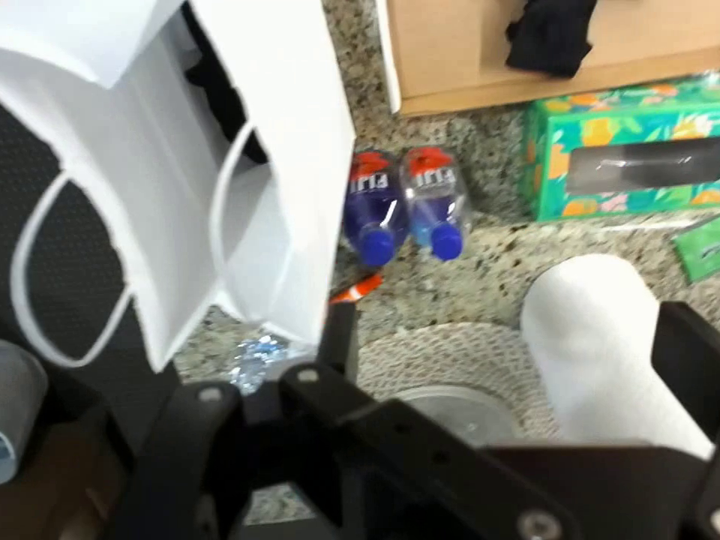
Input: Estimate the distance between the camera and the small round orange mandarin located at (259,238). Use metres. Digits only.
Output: Not in view
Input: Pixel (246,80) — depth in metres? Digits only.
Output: 0.288
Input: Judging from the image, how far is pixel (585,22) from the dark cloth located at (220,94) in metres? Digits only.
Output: 0.380
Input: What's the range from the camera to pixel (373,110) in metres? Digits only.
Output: 0.623
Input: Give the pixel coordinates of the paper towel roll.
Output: (591,330)
